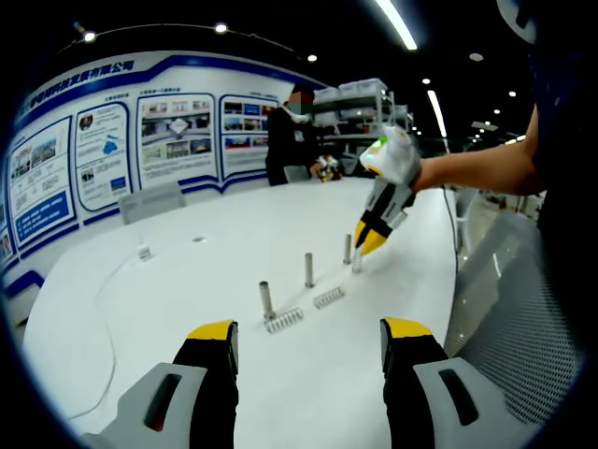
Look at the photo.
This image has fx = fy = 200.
Q: Give me the depth of the surface at (199, 288). Roughly is fine.
A: 0.31m.
Q: Estimate depth: the surface at (170, 151). Roughly is fine.
A: 1.62m.
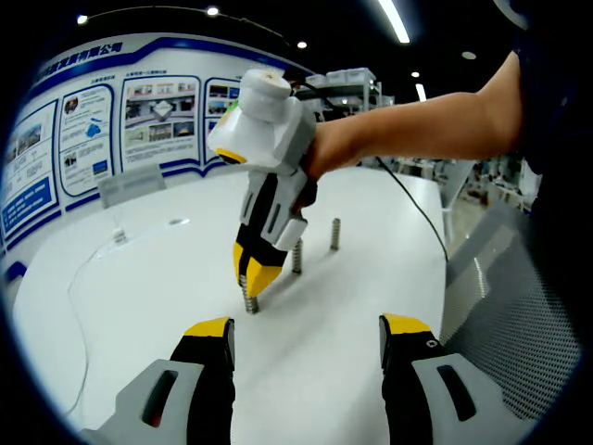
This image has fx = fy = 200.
Q: Give me the depth of the surface at (366, 261). Roughly is fine.
A: 0.32m.
Q: Estimate depth: the surface at (343, 303). Roughly is fine.
A: 0.23m.
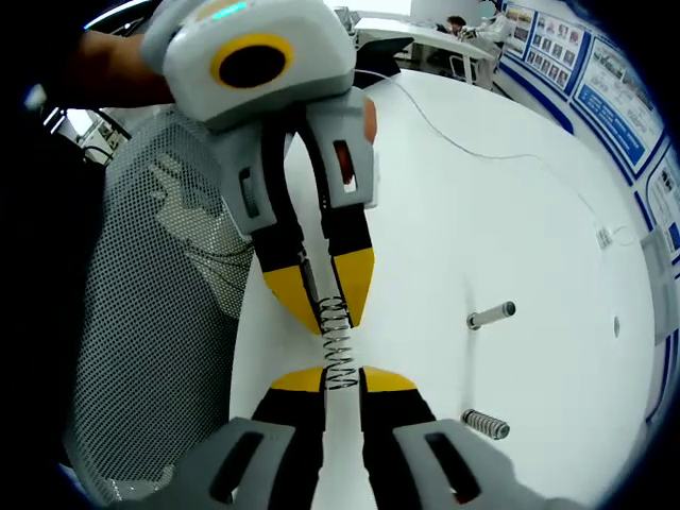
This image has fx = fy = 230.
Q: Give me the depth of the surface at (269, 272). Roughly is fine.
A: 0.11m.
Q: Estimate depth: the surface at (477, 149). Roughly is fine.
A: 0.28m.
